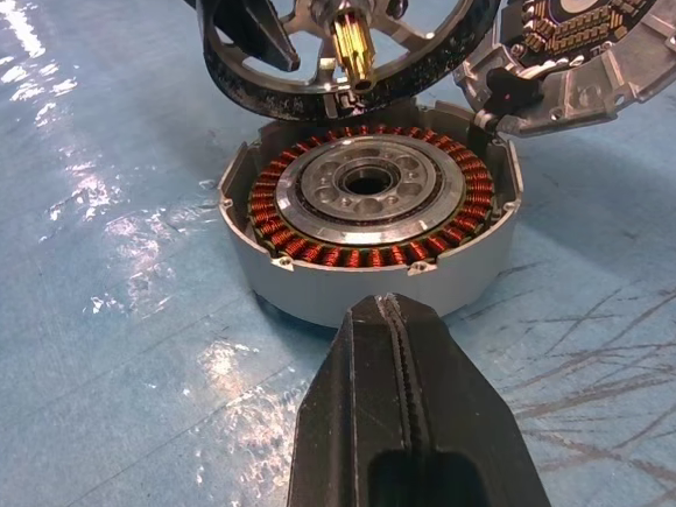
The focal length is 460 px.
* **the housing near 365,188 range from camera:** 6.1 in
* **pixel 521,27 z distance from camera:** 6.1 in
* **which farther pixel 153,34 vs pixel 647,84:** Pixel 153,34
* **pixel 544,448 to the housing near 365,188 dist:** 3.6 in
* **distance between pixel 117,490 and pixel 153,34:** 14.2 in
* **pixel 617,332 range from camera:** 5.3 in
